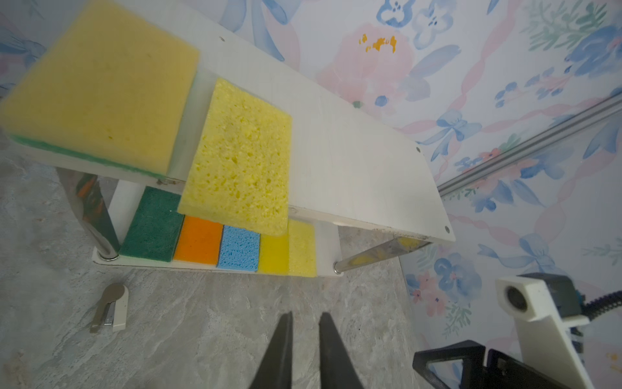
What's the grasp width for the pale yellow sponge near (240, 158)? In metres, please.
About 0.075 m.

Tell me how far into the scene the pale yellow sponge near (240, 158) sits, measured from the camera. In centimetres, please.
About 17.6 cm.

